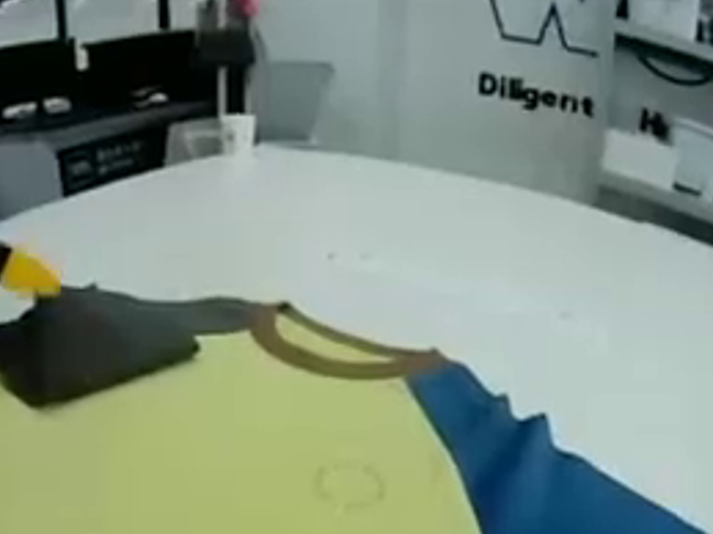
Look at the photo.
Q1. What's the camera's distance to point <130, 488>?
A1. About 0.25 m

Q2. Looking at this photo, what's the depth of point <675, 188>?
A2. About 1.92 m

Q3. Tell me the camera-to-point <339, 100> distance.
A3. About 2.64 m

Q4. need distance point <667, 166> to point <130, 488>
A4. About 2.07 m

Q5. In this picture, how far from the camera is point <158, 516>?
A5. About 0.23 m

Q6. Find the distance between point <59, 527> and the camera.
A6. About 0.21 m

